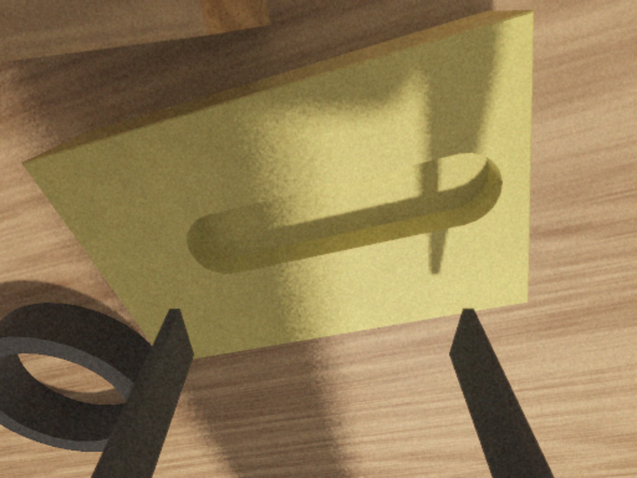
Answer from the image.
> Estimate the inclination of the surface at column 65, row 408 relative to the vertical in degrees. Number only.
0
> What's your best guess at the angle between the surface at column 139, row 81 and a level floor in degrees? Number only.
0
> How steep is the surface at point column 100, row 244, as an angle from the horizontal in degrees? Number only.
0
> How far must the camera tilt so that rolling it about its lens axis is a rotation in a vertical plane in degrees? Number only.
58
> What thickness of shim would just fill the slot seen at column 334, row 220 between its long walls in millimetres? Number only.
25
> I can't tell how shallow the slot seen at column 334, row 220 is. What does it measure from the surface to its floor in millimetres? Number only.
12
